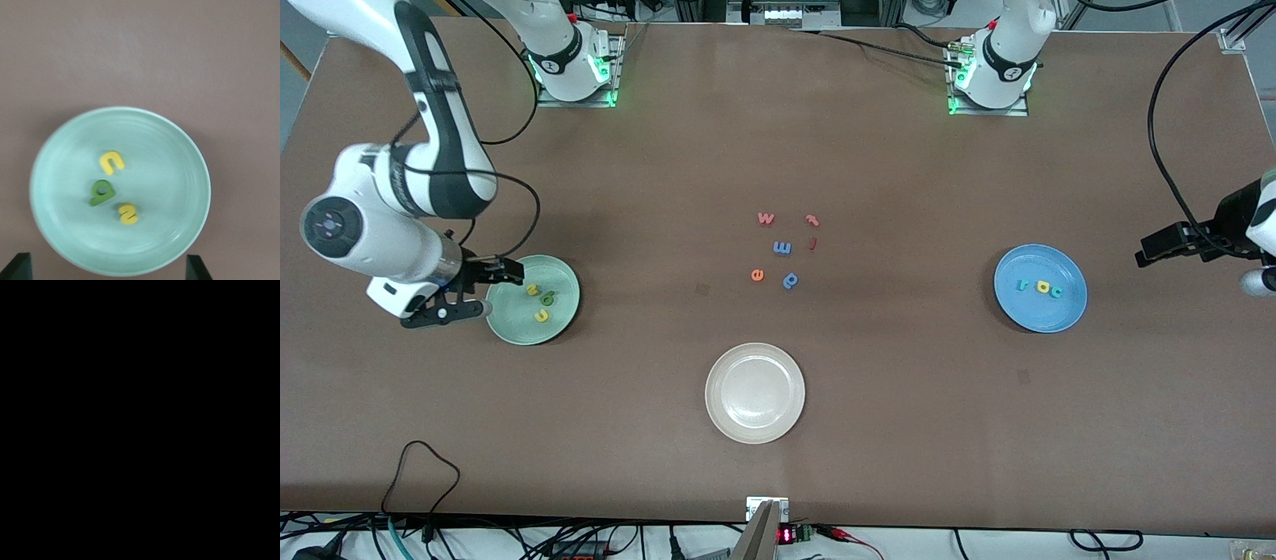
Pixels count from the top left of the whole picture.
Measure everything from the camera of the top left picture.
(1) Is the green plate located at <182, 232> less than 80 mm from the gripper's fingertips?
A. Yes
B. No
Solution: B
